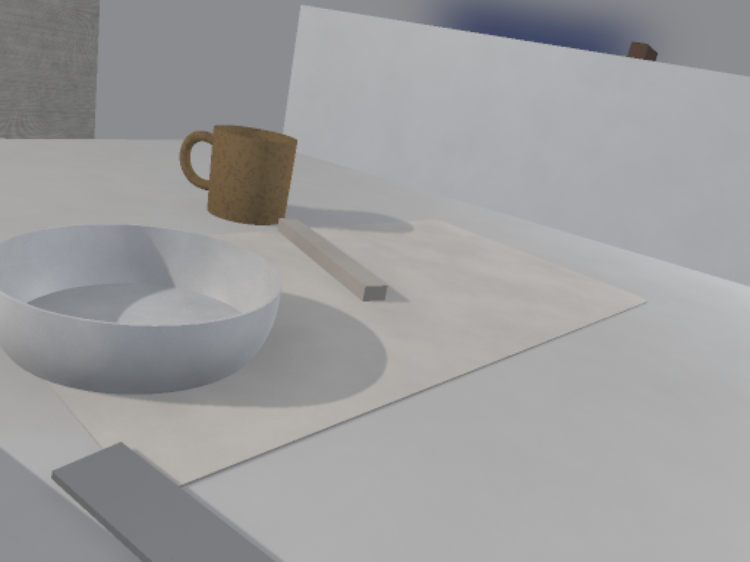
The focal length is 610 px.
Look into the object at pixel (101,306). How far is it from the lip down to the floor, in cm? 3.5
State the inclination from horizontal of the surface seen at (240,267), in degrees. 86
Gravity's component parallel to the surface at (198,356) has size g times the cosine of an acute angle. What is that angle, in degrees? 8
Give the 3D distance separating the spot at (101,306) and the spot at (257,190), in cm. 23.7
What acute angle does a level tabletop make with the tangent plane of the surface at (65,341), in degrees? 86
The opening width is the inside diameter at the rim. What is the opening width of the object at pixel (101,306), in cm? 13.9
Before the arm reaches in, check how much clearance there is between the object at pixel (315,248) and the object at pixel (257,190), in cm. 1.9
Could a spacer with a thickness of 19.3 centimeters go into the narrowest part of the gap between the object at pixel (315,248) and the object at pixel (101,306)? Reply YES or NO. NO
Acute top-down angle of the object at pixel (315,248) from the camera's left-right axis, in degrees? 60
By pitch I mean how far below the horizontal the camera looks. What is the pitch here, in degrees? 19
